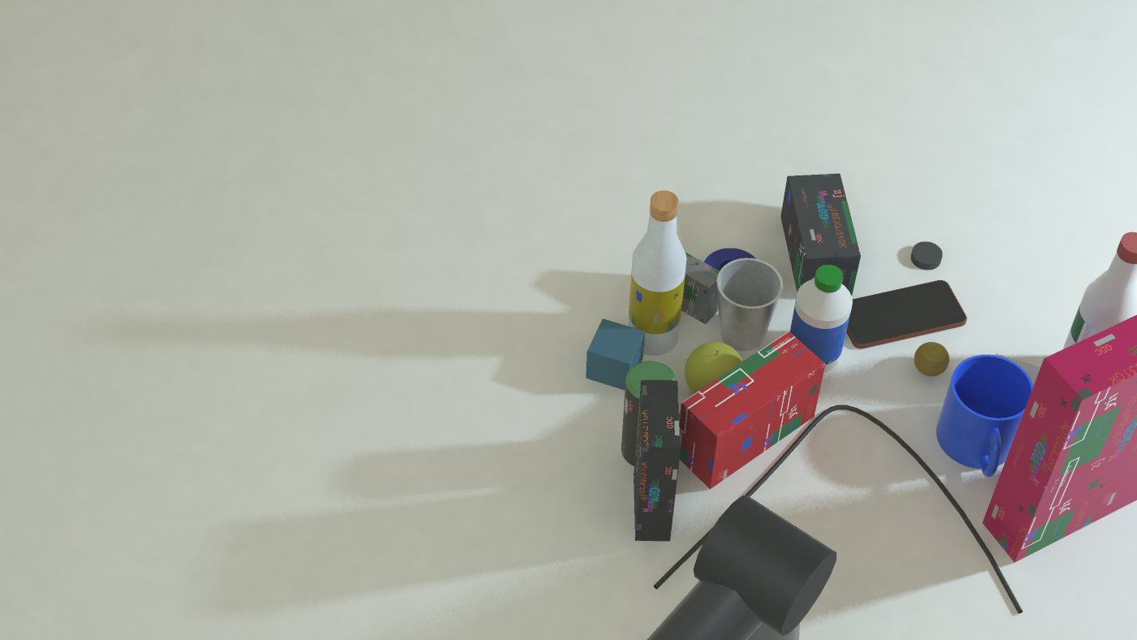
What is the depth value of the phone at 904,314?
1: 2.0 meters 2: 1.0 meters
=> 1
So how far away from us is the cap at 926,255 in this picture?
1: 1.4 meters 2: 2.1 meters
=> 2
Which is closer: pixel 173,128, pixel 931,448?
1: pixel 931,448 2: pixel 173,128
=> 1
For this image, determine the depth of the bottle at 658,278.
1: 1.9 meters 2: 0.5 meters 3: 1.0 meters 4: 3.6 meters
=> 1
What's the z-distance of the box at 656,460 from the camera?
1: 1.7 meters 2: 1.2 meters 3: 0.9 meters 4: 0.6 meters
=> 1
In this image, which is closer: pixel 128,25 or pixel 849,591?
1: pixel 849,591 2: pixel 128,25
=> 1
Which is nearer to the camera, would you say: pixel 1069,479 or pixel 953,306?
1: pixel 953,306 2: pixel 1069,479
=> 2
